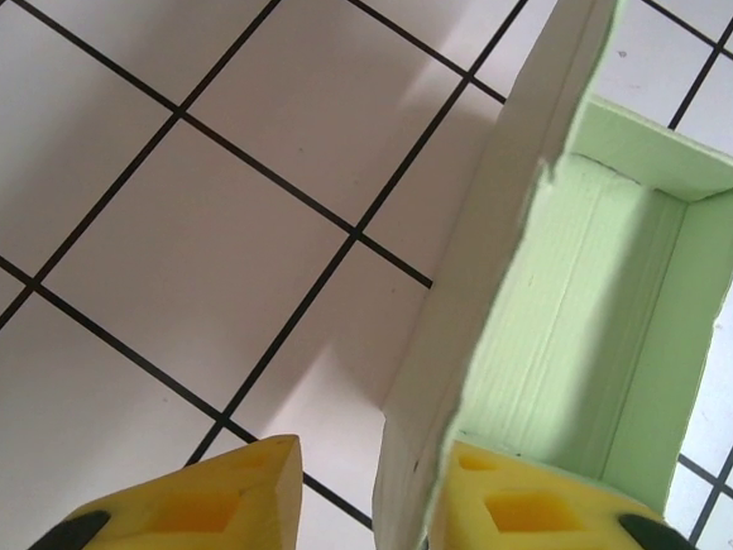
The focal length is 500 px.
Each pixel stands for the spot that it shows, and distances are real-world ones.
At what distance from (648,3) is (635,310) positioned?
169 millimetres

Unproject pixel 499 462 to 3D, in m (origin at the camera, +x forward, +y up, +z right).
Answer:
(0.080, -0.030, 0.021)

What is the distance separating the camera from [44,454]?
0.650 feet

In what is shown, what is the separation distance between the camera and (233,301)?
218 millimetres

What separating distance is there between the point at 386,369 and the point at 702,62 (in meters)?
0.235

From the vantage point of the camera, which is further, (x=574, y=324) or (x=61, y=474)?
(x=574, y=324)

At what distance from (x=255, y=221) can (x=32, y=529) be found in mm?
153

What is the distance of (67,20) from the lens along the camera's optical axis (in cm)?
23.3

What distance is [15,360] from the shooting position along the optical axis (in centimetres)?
20.3

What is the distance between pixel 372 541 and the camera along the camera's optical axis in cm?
20.6

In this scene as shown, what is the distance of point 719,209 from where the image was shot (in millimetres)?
224

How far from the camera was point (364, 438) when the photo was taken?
0.701 feet

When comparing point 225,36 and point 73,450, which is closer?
point 73,450

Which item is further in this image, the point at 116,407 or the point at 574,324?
the point at 574,324

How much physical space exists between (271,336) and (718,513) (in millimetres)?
215

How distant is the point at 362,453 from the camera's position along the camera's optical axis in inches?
8.36

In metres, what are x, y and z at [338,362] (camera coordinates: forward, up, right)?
(0.218, -0.038, -0.013)

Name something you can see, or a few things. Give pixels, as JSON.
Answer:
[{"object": "raised side wall", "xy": [485, 302]}]
